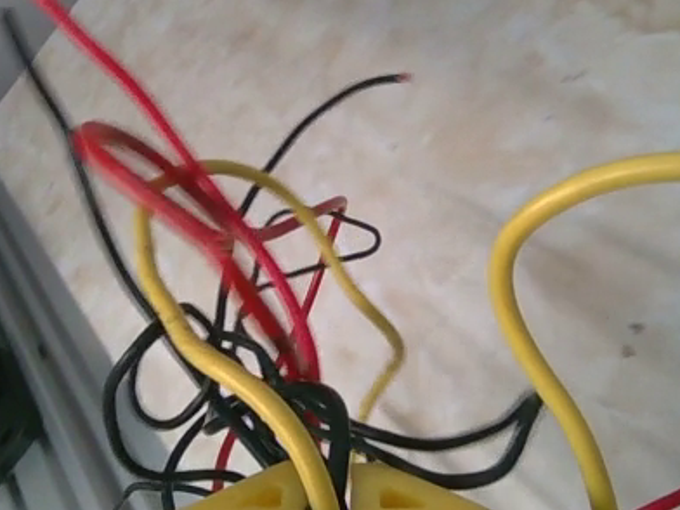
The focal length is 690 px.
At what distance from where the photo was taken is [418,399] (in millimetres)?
256

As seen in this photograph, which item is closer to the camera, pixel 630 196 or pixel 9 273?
pixel 630 196

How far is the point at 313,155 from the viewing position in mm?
345

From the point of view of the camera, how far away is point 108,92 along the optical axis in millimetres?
499

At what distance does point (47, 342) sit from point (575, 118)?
34.5cm

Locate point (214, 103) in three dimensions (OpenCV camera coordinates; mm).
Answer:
(-77, -93, 415)

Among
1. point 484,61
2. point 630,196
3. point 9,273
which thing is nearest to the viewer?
point 630,196

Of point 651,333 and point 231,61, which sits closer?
point 651,333

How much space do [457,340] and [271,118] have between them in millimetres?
181

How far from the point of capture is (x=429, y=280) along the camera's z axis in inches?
10.84

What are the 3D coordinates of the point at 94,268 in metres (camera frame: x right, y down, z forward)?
(-0.149, 0.008, 0.412)

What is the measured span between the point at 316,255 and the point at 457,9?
0.455 ft

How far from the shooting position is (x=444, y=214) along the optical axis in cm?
28.4

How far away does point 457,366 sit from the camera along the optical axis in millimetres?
253

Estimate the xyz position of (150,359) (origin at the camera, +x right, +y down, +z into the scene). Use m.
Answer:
(-0.097, 0.054, 0.349)

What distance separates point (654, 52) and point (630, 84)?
0.050 feet

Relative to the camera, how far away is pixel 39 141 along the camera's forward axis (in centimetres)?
53.1

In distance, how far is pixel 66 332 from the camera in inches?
17.03

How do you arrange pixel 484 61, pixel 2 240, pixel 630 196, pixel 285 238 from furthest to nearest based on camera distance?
pixel 2 240 > pixel 285 238 > pixel 484 61 > pixel 630 196

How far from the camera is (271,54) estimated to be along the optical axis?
1.324 ft

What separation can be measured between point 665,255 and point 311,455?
187 mm

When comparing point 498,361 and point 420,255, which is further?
point 420,255

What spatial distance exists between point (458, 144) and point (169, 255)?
6.85 inches
